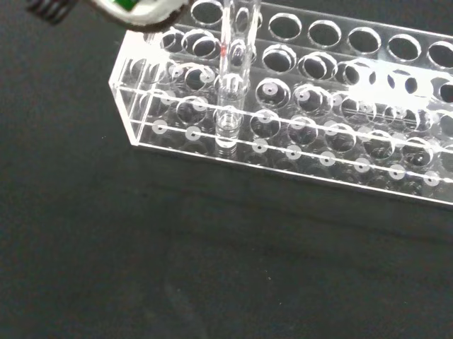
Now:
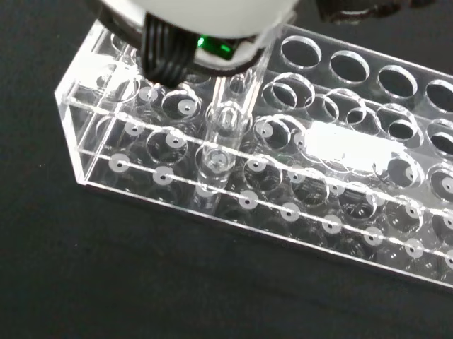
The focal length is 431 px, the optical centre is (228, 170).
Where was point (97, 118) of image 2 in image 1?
[139, 96]
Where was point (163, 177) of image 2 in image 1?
[193, 134]
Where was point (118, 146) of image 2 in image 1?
[158, 114]
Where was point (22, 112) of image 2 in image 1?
[84, 97]
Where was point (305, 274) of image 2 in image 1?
[308, 197]
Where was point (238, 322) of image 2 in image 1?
[258, 235]
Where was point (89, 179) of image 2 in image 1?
[140, 141]
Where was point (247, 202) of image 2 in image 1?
[259, 147]
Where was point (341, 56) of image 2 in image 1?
[318, 25]
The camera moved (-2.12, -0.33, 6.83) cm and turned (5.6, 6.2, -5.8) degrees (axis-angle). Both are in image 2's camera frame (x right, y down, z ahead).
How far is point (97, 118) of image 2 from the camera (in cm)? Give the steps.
In image 1: (139, 96)
Lens distortion: small
With the camera's turn undone = (139, 96) rotated by (-5.6, -6.2, 5.8) degrees = (97, 126)
Shift in y = 126 - 118 = 8 px, too small to triangulate
Depth by eye: about 20.9 cm
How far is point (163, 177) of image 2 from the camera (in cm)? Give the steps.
In image 1: (193, 134)
Lens distortion: small
With the camera's turn undone = (193, 134) rotated by (-5.6, -6.2, 5.8) degrees = (147, 170)
Shift in x = 147 - 163 = -16 px
Pixels from centre = 147 - 228 = -81 px
Depth = (focal length * move right - pixels from centre * move ahead) / shift = (431 * (-2.12) - (-81) * 6.83) / (-16) = (-913.72 - (-553.23)) / (-16) = -360.49 / (-16) = 22.5 cm
